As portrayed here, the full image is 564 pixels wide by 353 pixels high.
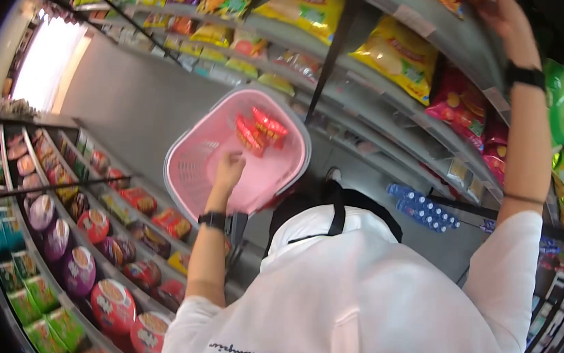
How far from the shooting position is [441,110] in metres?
0.37

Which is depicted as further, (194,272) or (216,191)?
(216,191)

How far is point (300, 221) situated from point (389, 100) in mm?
350

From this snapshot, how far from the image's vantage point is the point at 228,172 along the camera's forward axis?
0.42 metres

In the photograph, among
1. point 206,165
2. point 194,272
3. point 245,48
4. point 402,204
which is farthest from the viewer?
point 402,204

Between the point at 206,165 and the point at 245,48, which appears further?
the point at 206,165

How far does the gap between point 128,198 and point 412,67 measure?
135.8 cm

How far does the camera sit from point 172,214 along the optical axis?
109.2 cm

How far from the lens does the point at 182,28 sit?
0.61m

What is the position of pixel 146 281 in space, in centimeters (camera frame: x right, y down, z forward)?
(-51.3, 39.2, 59.6)

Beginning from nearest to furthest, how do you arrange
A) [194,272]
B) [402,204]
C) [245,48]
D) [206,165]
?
[194,272]
[245,48]
[206,165]
[402,204]

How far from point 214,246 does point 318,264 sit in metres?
0.21

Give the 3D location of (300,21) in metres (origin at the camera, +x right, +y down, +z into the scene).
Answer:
(0.037, -0.348, 0.375)

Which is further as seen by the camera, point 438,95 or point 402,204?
point 402,204

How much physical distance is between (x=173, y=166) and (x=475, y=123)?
857mm

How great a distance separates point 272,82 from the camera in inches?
32.51

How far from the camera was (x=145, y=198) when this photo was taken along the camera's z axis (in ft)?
3.48

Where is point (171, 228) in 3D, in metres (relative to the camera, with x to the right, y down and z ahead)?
(-0.594, 0.276, 0.994)

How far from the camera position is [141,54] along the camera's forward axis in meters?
1.14

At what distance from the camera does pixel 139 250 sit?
70.7cm

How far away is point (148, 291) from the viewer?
574 mm

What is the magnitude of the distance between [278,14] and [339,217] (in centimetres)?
46.6

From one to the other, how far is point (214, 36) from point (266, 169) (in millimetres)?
532
